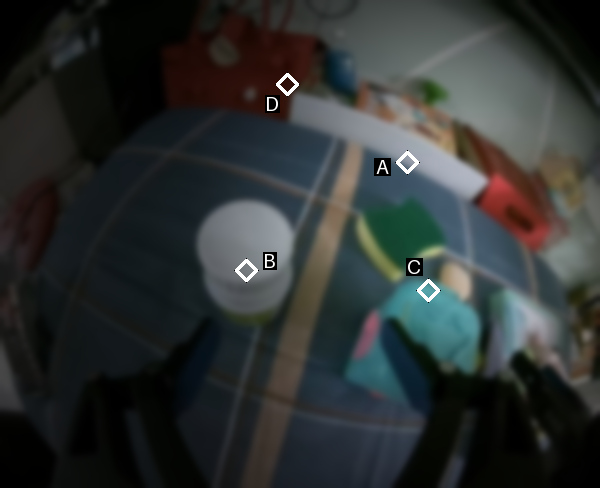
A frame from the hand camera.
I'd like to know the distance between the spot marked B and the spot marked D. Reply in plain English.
A straight line from the spot marked B to the spot marked D would be 373 millimeters long.
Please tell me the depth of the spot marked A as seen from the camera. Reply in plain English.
The scene depth at the spot marked A is 359 millimeters.
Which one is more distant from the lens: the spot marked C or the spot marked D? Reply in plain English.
Given the spot marked C and the spot marked D, the farther one from the lens is the spot marked D.
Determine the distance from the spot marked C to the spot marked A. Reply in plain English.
A straight line from the spot marked C to the spot marked A would be 315 millimeters long.
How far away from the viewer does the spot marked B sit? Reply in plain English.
In this image, the depth of the spot marked B is roughly 108 millimeters.
